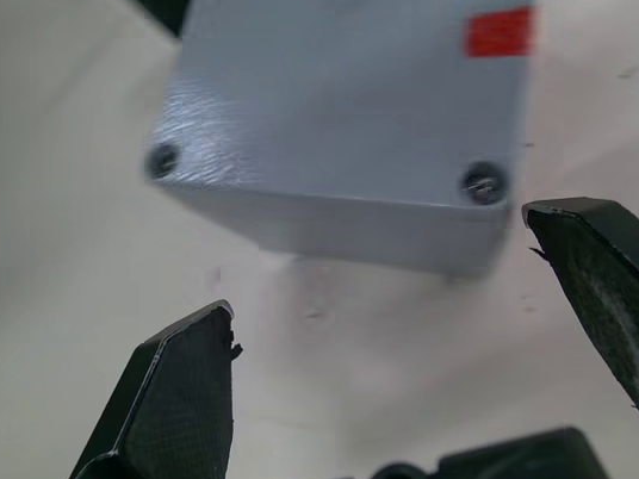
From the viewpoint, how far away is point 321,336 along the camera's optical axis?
0.131 metres

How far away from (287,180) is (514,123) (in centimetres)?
4.0

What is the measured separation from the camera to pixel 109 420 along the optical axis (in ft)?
0.226

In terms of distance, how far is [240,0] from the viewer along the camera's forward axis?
9.9 centimetres

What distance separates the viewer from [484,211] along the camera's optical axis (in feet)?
0.245

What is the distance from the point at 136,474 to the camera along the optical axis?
0.065 m

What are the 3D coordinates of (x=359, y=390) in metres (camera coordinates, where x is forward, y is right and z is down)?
(0.124, 0.011, 0.040)

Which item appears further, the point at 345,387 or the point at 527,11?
the point at 345,387

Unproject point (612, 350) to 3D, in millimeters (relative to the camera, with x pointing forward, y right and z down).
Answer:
(77, 50, 19)

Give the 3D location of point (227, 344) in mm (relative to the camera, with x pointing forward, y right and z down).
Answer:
(102, -20, 23)

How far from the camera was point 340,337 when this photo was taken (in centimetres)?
13.0

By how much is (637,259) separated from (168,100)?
0.090m

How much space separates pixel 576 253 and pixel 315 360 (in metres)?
0.073

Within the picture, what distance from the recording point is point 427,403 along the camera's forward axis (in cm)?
11.5

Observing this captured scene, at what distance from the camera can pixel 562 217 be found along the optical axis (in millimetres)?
84

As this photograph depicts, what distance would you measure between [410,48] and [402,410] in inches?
3.34

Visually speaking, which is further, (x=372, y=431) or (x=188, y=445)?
(x=372, y=431)

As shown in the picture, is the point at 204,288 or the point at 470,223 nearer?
the point at 470,223

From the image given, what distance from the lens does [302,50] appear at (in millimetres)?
92

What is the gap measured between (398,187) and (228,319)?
0.168 ft

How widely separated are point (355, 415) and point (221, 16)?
0.101 metres
